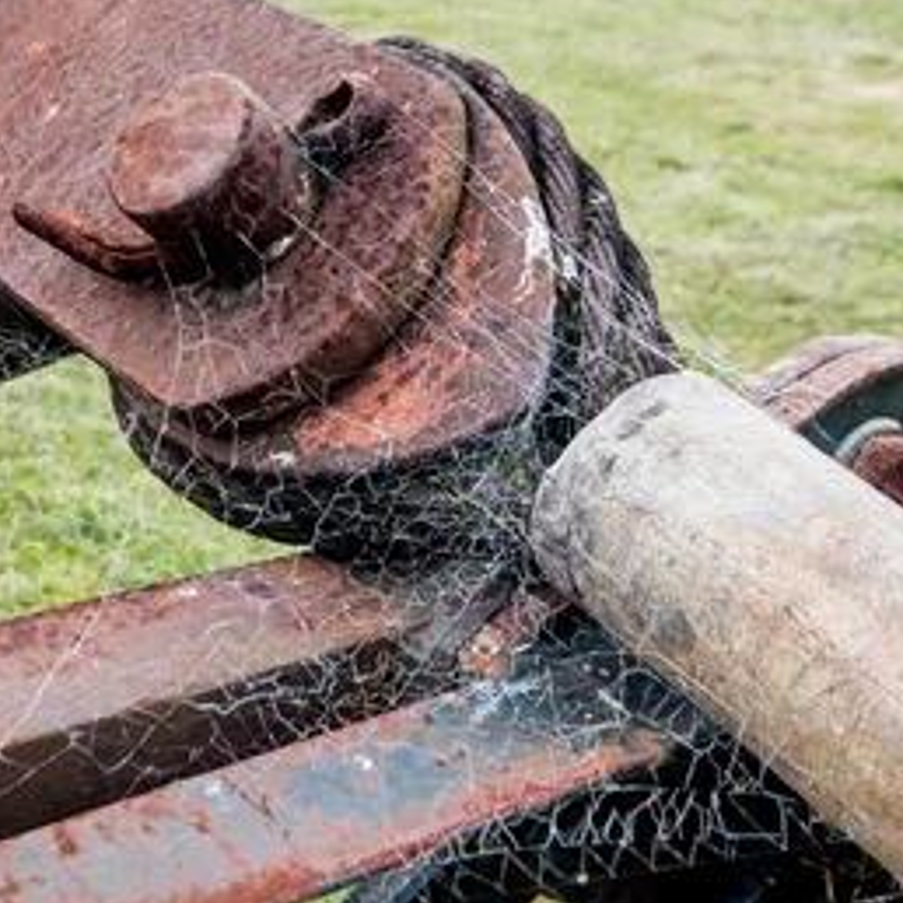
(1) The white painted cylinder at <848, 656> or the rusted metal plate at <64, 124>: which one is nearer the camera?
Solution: The white painted cylinder
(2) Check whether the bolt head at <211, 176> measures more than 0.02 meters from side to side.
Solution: Yes
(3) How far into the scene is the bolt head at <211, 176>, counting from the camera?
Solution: 75.1 centimeters
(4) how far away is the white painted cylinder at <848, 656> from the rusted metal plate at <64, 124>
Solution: 32.0 centimeters
